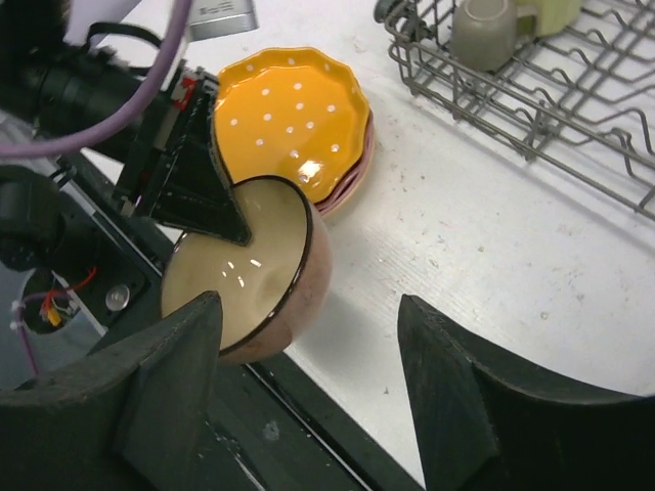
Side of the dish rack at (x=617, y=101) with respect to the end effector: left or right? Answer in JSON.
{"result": "right"}

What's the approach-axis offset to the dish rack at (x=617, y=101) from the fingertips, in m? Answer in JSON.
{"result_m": 0.294}

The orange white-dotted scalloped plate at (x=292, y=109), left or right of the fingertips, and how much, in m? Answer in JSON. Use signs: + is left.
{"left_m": 0.022}

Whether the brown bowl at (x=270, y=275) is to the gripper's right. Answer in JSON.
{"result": false}

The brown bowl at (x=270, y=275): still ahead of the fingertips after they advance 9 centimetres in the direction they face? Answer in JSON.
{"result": true}

